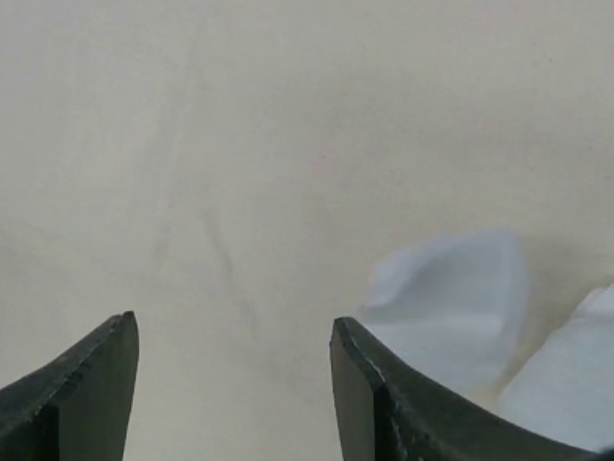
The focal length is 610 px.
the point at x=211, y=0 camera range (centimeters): 30.0
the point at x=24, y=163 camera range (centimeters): 38.6
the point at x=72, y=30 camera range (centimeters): 35.4
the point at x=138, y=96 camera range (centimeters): 32.9
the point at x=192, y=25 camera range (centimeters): 30.7
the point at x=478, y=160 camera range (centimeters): 24.0
